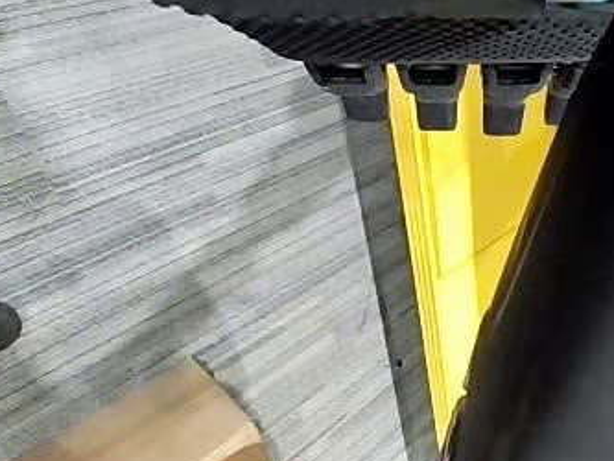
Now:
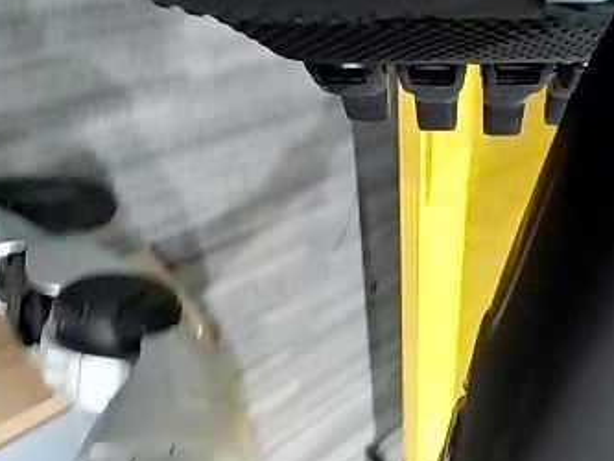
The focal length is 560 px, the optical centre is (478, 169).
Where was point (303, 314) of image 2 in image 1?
[336, 400]
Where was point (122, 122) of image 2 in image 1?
[160, 247]
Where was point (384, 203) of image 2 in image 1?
[400, 280]
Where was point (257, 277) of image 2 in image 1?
[290, 371]
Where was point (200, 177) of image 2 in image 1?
[231, 285]
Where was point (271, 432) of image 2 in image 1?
out of view
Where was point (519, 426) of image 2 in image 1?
on the gripper
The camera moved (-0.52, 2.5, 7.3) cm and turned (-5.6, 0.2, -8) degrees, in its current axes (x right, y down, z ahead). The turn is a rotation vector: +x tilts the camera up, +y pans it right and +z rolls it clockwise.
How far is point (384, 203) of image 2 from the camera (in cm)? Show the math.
Match in image 1: (400, 280)
Lens distortion: small
With the camera's turn undone = (400, 280) rotated by (5.6, -0.2, 8) degrees = (388, 212)
Disparity in y = 212 − 203 = 9 px, too small to triangulate
Depth by eye ≈ 97.6 cm
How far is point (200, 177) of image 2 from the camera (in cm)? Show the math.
Match in image 1: (231, 285)
Lens distortion: small
With the camera's turn undone = (231, 285) rotated by (5.6, -0.2, 8) degrees = (222, 194)
Disparity in x = 222 − 200 = 22 px
Pixels from centre = 222 − 478 = -256 px
Depth = (focal length × move right − pixels from centre × move ahead) ÷ disparity = (560 × (-0.52) − (-256) × 7.3) ÷ 22 = (-291.2 − (-1868.8)) ÷ 22 = 1577.6 ÷ 22 = 71.7 cm
